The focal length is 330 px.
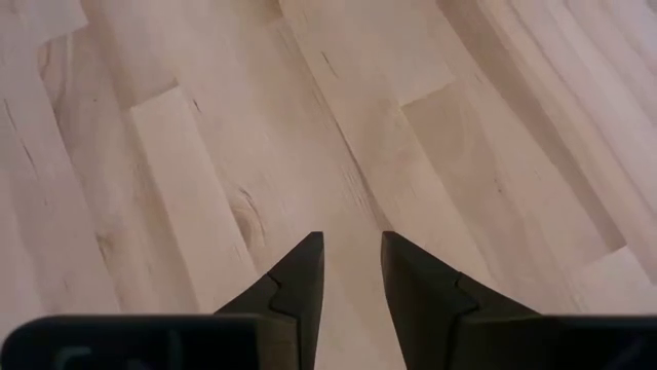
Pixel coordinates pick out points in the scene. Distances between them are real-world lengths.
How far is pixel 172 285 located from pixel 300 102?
0.501 feet

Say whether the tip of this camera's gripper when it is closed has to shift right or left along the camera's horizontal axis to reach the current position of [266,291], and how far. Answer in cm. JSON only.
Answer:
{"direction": "left", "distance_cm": 2.2}

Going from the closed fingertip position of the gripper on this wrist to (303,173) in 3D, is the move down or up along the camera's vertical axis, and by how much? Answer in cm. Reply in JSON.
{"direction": "up", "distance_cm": 2.9}

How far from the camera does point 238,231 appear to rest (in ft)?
0.739

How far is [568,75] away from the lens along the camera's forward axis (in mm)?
244

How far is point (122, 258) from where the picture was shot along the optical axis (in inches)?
8.76

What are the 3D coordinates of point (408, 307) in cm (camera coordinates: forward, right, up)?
(8.3, 2.0, -3.0)

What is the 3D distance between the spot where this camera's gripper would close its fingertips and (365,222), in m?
0.118

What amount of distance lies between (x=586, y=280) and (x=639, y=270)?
0.118ft

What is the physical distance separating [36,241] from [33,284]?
0.029 meters

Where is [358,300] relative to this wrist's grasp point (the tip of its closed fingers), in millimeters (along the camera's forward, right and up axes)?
(108, 10, -55)

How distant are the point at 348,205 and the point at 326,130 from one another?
5.6 centimetres

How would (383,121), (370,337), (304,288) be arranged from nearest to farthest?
(304,288) < (370,337) < (383,121)

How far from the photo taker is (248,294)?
0.213 ft

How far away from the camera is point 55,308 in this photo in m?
0.217

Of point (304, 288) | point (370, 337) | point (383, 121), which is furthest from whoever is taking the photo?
point (383, 121)

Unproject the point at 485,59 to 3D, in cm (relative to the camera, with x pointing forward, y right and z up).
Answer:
(24.7, 11.8, 9.6)

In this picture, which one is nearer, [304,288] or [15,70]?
[304,288]

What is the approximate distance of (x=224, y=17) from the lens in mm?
254

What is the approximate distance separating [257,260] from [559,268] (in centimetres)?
20.2

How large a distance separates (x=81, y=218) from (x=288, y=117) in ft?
0.523

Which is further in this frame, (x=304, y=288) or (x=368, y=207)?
(x=368, y=207)

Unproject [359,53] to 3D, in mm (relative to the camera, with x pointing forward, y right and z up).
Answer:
(248, 25, 100)

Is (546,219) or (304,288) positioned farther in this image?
(546,219)

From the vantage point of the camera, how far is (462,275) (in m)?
0.076

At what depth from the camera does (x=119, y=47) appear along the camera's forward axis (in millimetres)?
250

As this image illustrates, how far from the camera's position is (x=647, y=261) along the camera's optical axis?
8.69 inches
